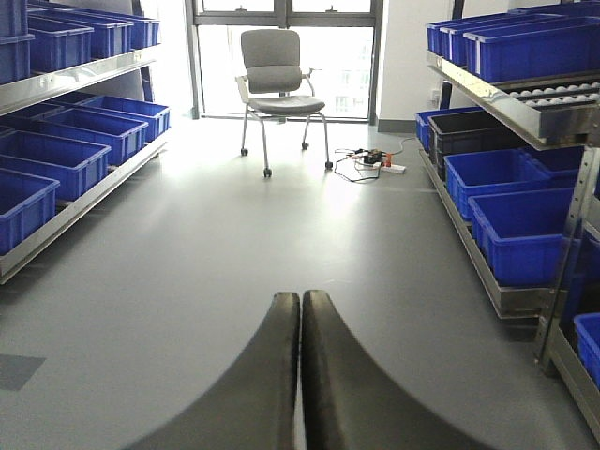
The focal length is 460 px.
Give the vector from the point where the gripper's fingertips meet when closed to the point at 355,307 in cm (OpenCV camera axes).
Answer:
(20.3, 31.8, 154.5)

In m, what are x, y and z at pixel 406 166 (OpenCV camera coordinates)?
(0.721, -0.294, 3.119)

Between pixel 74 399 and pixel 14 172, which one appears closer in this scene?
pixel 74 399

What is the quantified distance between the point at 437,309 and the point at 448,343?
0.184m

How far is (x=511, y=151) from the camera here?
211.6cm

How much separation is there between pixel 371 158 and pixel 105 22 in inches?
69.69

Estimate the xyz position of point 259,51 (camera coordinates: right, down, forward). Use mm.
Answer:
(-278, -1114, 3255)

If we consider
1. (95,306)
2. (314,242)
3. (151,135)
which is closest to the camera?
(95,306)

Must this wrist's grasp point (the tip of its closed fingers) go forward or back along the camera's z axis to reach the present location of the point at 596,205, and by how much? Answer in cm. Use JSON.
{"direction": "forward", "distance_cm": 102.6}

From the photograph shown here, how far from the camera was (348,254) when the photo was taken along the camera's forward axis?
2.049m

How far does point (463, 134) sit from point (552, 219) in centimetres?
63.8

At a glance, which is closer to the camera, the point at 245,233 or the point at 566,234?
the point at 566,234

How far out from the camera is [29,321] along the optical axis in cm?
165.5

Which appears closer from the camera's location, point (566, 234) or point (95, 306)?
point (566, 234)

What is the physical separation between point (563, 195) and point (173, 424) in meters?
1.868

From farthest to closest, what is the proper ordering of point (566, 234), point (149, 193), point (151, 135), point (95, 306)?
point (151, 135)
point (149, 193)
point (95, 306)
point (566, 234)

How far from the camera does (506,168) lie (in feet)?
6.971

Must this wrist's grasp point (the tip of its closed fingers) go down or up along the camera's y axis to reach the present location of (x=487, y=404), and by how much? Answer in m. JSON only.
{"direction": "down", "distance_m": 0.489}

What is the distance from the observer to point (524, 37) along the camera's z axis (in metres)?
1.569

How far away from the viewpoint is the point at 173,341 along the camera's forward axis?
148.8 cm

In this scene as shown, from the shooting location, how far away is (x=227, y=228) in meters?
2.275

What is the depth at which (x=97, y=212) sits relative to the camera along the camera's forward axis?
2.472 meters

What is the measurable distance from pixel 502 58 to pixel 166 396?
5.036 feet

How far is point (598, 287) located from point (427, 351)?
1.691 ft

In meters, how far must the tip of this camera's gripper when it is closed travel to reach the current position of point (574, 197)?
1.356

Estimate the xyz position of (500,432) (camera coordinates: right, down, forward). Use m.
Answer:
(0.498, 0.553, 1.161)

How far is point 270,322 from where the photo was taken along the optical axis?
9.7 centimetres
